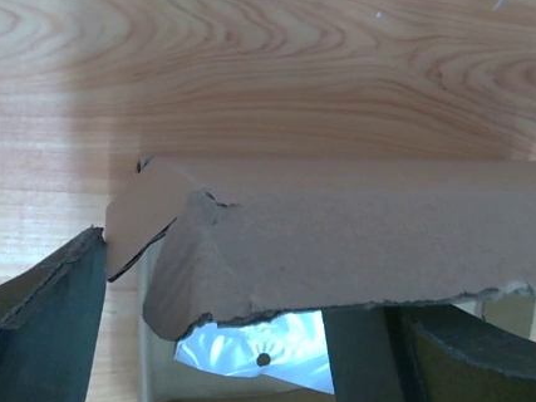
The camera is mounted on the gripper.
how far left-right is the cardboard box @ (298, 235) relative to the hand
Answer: 15 millimeters to the right
